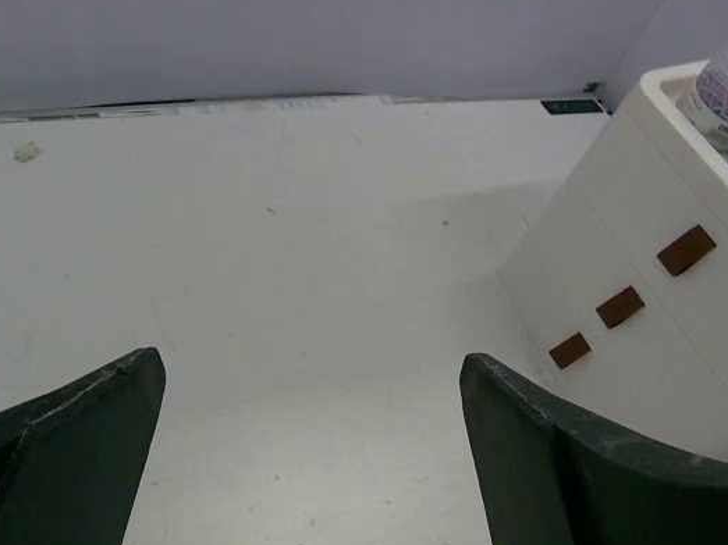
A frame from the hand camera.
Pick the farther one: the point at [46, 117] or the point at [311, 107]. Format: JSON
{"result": "point at [311, 107]"}
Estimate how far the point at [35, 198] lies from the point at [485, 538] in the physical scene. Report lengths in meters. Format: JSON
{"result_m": 0.531}
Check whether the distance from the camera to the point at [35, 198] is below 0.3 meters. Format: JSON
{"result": false}
